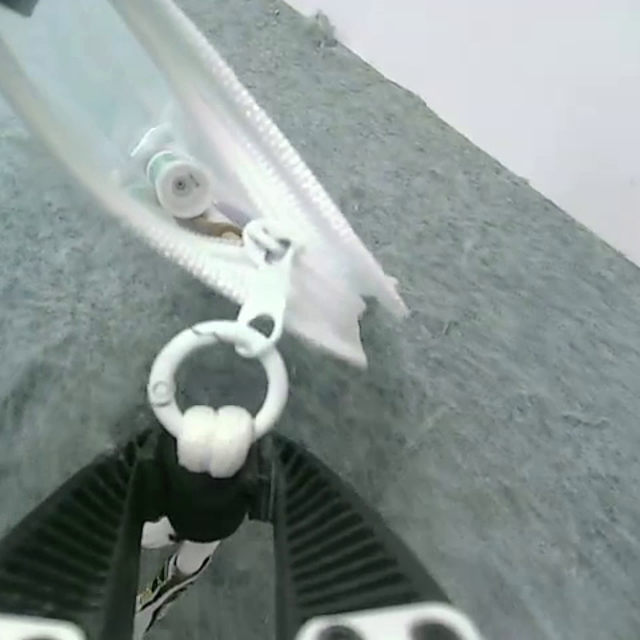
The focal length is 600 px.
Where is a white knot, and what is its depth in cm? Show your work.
Position in the image: (215, 439)
Edge pixels: (177, 440), (251, 443)
Size in the image = sqrt((251 - 177)^2 + (443 - 440)^2) = 74 px
True size: about 1.4 cm
Depth = focal length * true size / size in the image = 600 * 1.4 / 74 = 11.4 cm
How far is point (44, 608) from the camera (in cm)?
7.9
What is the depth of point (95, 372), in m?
0.258
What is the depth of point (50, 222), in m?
0.305
